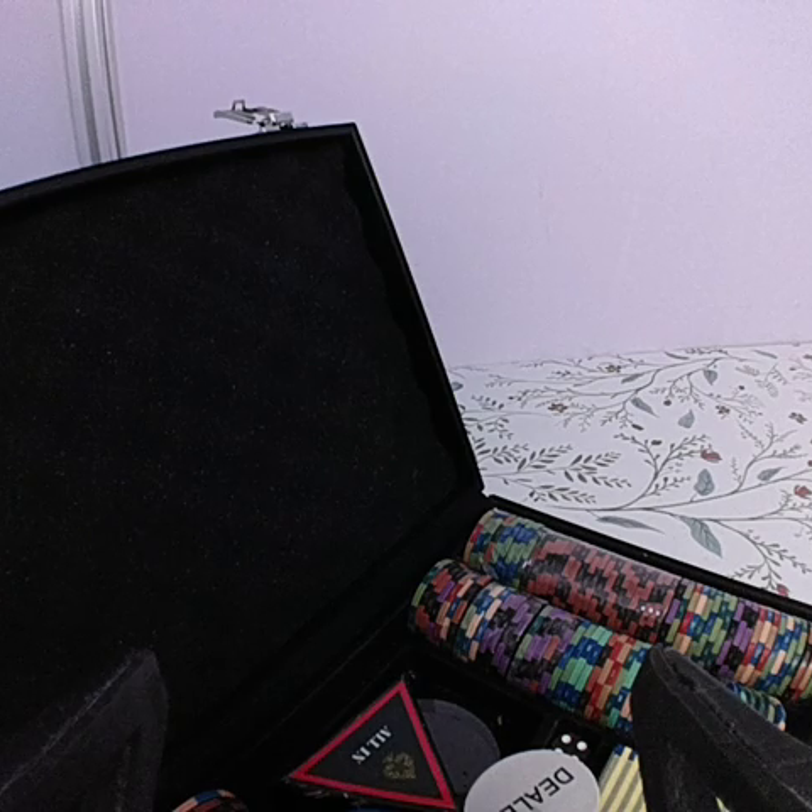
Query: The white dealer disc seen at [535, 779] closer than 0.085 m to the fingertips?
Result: no
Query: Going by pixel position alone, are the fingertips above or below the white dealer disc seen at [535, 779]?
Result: above
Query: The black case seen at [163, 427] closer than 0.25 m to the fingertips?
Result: yes
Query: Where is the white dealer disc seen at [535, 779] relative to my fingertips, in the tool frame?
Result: right 0.048 m; down 0.106 m; forward 0.033 m
